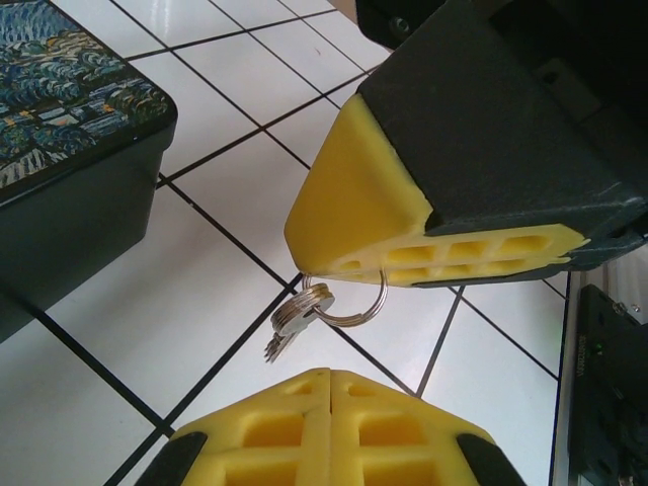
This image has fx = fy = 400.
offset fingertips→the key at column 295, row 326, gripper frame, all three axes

left 8 millimetres, up 12 millimetres, forward 9 millimetres

